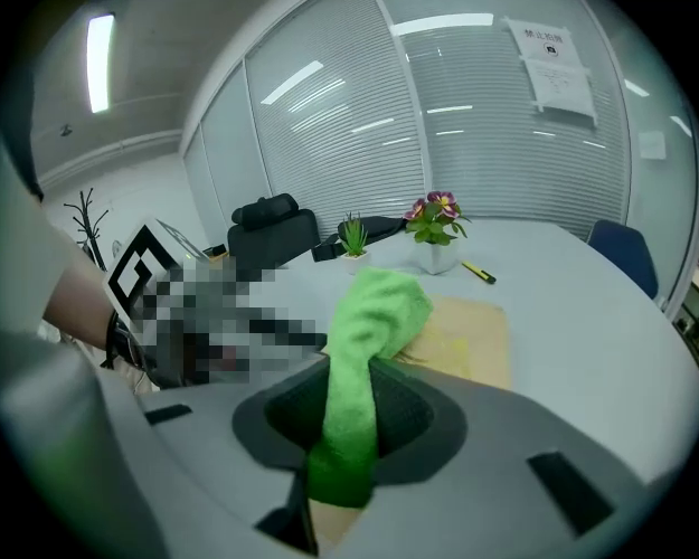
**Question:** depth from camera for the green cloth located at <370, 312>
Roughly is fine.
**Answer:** Roughly 11 centimetres.

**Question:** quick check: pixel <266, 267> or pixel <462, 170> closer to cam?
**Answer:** Pixel <462, 170> is the nearer one.

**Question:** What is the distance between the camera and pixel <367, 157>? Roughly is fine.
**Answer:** Its depth is about 73 centimetres.

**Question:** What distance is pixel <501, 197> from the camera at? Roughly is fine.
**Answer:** It's 53 centimetres away.

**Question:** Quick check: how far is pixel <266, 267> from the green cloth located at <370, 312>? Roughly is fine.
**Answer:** It comes to 101 centimetres.

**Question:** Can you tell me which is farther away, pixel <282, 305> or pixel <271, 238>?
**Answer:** Pixel <271, 238> is further away.

